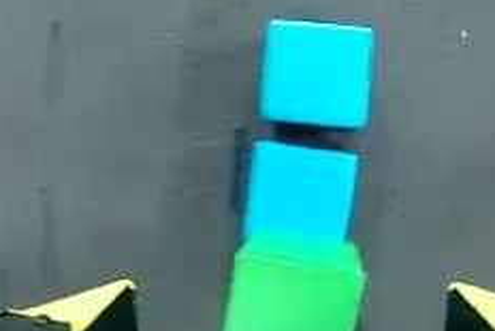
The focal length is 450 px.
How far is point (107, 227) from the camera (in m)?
0.166
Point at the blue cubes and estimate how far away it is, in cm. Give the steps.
Location: (316, 71)
Edges: (263, 70), (370, 79)
Apparent size = sqrt((370 - 263)^2 + (79 - 70)^2) = 107 px
True size ≈ 3.1 cm
Depth = focal length * true size / apparent size = 450 * 3.1 / 107 = 13.0 cm
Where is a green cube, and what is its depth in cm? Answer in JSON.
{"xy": [295, 304], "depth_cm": 10.1}
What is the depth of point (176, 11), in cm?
16.6
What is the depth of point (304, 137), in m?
0.159
